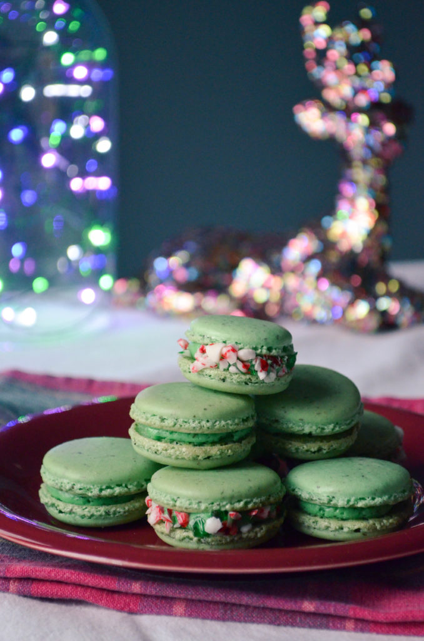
> The green buttercream filling @ (224, 517) and the macaron top shell @ (216, 487): distance in centimeters?
1.0 centimetres
> The green macaron @ (216, 506) and the stack of macaron @ (229, 446): distance in centimeters?
3.0 centimetres
> Point (223, 464) and the macaron bottom shell @ (219, 539): distance in centimeters?
3.1 centimetres
